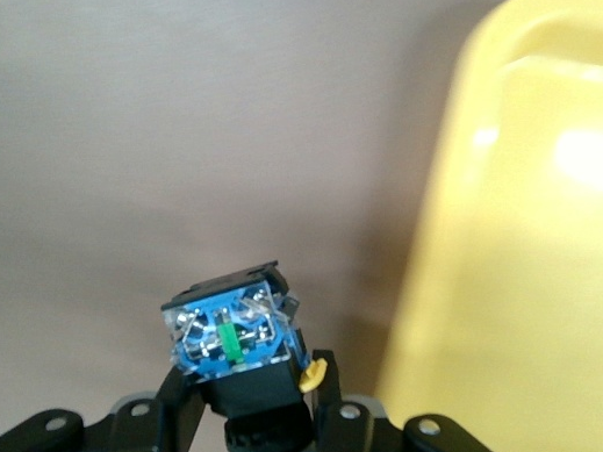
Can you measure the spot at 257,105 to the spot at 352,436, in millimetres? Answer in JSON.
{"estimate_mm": 154}
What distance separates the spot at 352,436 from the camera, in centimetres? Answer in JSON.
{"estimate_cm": 10.7}
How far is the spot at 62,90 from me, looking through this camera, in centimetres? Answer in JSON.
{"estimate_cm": 21.2}
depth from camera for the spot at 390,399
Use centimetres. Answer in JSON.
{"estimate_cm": 21.7}
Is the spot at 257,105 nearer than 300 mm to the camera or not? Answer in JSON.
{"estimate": true}
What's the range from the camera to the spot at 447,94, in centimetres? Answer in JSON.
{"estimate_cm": 21.0}
